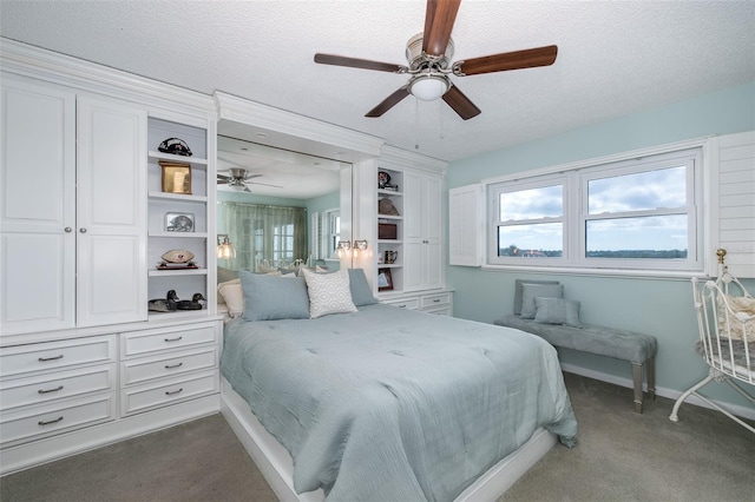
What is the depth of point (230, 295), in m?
2.71
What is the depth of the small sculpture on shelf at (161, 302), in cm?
256.8
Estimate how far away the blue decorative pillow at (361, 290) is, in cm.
328.3
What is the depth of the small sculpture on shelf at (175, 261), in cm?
256.6
